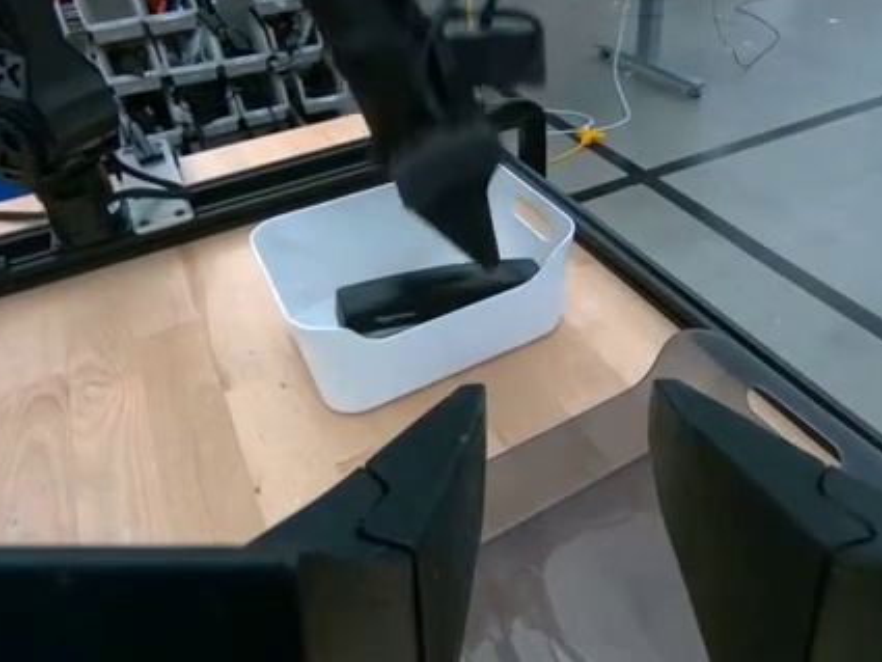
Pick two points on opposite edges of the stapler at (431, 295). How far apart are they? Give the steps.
True span ≈ 13.5 cm
Opposite edges: (337, 316), (534, 274)
Span in the image = √((534 − 337)² + (316 − 274)²) = 201 px
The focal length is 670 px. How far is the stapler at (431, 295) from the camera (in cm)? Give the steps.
Depth = focal length × true span / span in the image = 670 × 13.5 / 201 = 45.0 cm
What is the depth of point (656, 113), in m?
2.86
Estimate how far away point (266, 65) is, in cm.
207.5
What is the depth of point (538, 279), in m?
0.44
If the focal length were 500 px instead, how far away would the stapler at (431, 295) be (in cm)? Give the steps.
Depth = focal length × true span / span in the image = 500 × 13.5 / 201 = 33.6 cm
